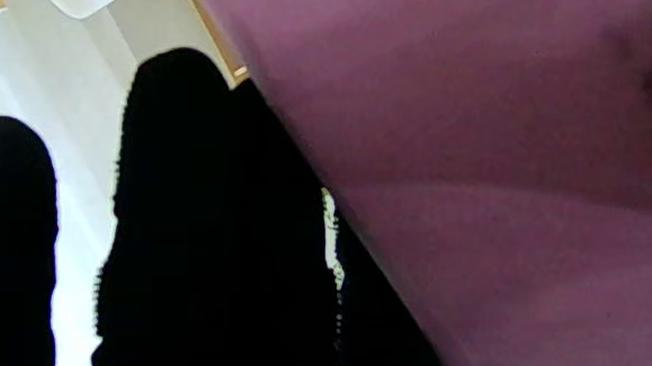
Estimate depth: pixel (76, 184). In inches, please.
15.8 inches
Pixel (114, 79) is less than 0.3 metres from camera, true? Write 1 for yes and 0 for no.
0
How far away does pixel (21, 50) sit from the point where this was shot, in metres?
0.391 metres
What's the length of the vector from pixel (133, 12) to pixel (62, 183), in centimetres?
13.5 centimetres
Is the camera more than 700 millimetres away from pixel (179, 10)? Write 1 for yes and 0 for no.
0
